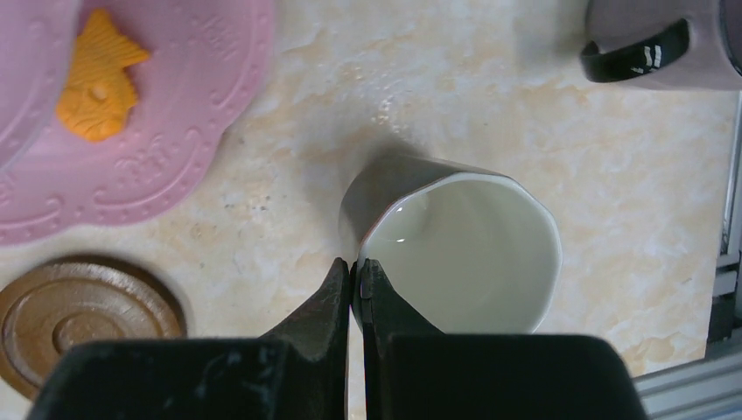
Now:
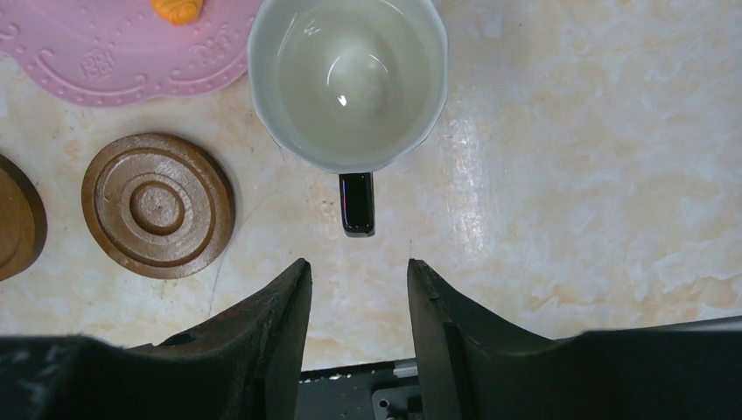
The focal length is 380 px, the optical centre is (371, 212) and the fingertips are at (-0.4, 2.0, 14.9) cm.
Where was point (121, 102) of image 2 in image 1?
[30, 236]
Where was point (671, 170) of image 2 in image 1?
[622, 250]
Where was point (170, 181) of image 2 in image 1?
[103, 310]
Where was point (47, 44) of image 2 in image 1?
out of view
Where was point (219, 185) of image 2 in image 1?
[165, 309]
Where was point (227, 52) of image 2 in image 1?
[164, 170]
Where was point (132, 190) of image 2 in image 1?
[55, 323]
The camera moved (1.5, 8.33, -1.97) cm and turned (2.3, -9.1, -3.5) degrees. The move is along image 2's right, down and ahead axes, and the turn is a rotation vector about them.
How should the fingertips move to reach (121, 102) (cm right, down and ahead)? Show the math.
Same point in image 1: (30, 236)
Lens distortion: small
Without the rotation = (30, 236) rotated by (-2.3, 9.1, 3.5) degrees = (124, 231)
Shift in y = 231 - 102 = 129 px
Pixels from centre = 231 - 212 = 19 px
Depth = (focal length · move down - pixels from centre · move ahead) / shift = (380 · 8.33 - 19 · (-1.97)) / 129 = (3165.4 - (-37.43)) / 129 = 3202.83 / 129 = 24.8 cm
Right of the camera ≈ -16.5 cm
Down from the camera ≈ -7.3 cm
From the fingertips = (right, down, depth) - fingertips = (-16.5, -7.3, 24.8) - (-0.4, 2.0, 14.9) = (-16.1, -9.3, 9.9) cm
Between the fingers? no
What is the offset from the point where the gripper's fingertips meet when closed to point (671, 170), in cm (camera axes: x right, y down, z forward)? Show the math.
Same point in image 1: (622, 250)
Lens distortion: small
Without the rotation = (622, 250) rotated by (-2.3, 9.1, 3.5) degrees = (718, 291)
Shift in y = 291 - 170 = 121 px
Pixels from centre = 291 - 212 = 79 px
Depth = (focal length · move down - pixels from centre · move ahead) / shift = (380 · 8.33 - 79 · (-1.97)) / 121 = (3165.4 - (-155.63)) / 121 = 3321.03 / 121 = 27.4 cm
Right of the camera ≈ 22.0 cm
Down from the camera ≈ -3.1 cm
From the fingertips = (right, down, depth) - fingertips = (22.0, -3.1, 27.4) - (-0.4, 2.0, 14.9) = (22.4, -5.1, 12.5) cm
Between the fingers? no
